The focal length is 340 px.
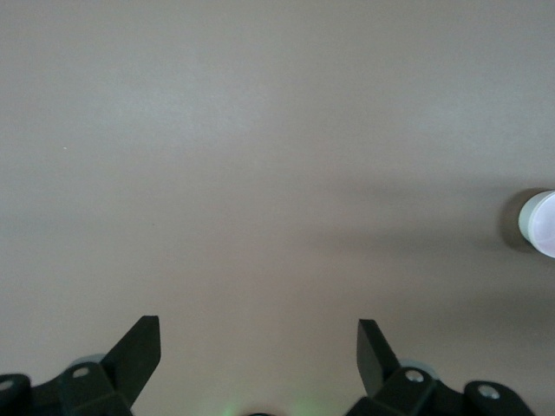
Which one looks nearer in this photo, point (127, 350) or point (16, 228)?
point (127, 350)

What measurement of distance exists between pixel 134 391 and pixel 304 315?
0.547 metres

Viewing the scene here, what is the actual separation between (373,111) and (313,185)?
16.2 cm

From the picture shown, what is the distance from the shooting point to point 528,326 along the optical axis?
0.637 m

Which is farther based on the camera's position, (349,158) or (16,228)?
(16,228)

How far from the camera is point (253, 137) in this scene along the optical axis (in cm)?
59.1

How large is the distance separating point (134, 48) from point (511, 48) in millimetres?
629

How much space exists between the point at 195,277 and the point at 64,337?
0.309m

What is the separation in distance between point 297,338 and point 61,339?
48.3 cm

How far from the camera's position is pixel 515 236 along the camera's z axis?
0.607 m

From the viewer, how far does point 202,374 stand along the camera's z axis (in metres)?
0.684

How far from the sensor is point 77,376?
0.109 metres

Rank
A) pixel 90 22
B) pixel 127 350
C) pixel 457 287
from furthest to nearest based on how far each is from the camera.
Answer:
1. pixel 457 287
2. pixel 90 22
3. pixel 127 350

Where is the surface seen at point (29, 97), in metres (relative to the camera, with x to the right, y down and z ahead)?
(-0.444, -0.203, 0.591)

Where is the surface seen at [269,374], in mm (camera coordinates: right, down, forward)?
(-22, 330, 677)

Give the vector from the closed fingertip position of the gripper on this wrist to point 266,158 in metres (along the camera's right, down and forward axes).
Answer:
(-0.014, -0.157, 0.432)

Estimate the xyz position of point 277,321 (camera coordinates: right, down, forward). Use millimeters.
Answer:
(-6, 213, 654)

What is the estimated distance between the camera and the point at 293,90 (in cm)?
57.3

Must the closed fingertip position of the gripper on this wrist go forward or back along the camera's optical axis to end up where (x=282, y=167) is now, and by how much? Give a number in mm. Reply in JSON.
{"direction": "forward", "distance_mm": 434}

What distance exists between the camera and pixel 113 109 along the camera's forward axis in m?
0.590

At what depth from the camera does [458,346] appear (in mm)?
649

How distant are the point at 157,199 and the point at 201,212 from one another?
0.085 meters

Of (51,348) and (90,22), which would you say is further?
(51,348)

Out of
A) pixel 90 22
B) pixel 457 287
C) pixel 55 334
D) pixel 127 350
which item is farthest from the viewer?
pixel 55 334

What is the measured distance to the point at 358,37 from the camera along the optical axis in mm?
554

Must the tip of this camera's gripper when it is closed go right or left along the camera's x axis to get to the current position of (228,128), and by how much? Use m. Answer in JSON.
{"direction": "left", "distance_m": 0.080}

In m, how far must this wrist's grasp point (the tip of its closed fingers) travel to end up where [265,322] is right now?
0.516
